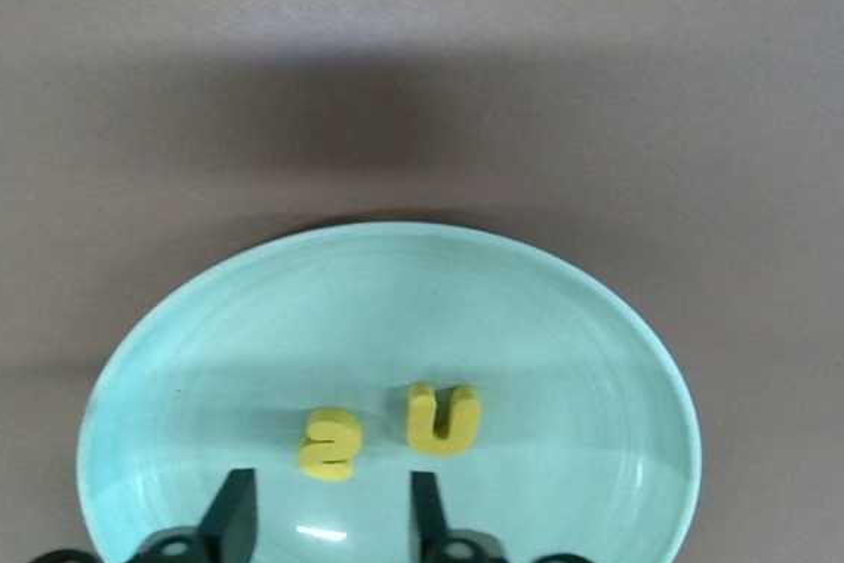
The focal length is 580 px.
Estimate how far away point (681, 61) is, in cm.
15.2
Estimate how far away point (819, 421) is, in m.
0.199
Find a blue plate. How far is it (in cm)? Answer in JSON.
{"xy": [342, 316], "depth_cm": 17.9}
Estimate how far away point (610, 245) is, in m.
0.174
